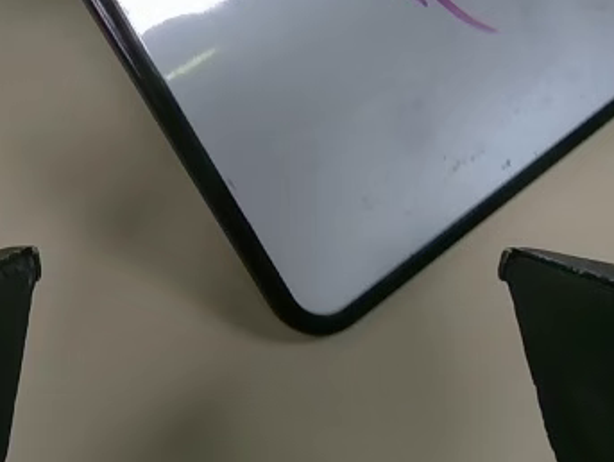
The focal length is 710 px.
What depth would a depth sensor at the camera report for the spot at [502, 11] in inches? Tell me briefly.
Answer:
Estimated at 6.8 in.
Which lies at the greater depth: the spot at [591, 362] or the spot at [303, 194]? Tell me briefly.
Answer:
The farther one is the spot at [303, 194].
Give the depth of the spot at [230, 51] relative to the camera. (in inches) Tell me briefly.
Answer:
Depth: 5.7 in.
nearer the camera? the spot at [405, 92] or the spot at [158, 76]
Tell me briefly.
Answer:
Going with the spot at [158, 76].
